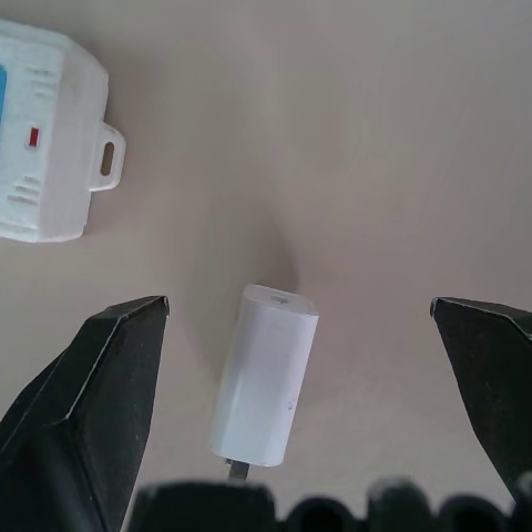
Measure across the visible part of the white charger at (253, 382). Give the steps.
Physical span ≈ 2.5 cm
Edge pixels: (223, 375), (298, 393)
Span in the image = √((298 - 223)² + (393 - 375)²) = 77 px
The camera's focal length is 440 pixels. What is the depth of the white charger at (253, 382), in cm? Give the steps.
Distance from the camera = focal length · physical span / span in the image = 440 · 2.5 / 77 = 14.3 cm
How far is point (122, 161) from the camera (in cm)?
15.8
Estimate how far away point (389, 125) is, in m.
0.164
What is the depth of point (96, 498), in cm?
6.3
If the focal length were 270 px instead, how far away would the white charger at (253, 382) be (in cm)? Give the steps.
Distance from the camera = focal length · physical span / span in the image = 270 · 2.5 / 77 = 8.8 cm
